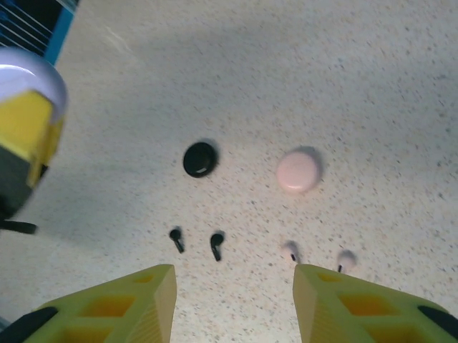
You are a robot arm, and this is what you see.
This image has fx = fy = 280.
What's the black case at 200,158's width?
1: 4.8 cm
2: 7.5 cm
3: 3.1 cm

1: 4.8 cm

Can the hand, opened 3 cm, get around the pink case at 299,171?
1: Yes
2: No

2: No

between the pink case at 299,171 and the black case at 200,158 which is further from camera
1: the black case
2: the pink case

1: the black case

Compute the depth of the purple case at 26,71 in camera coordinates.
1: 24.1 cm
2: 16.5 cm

2: 16.5 cm

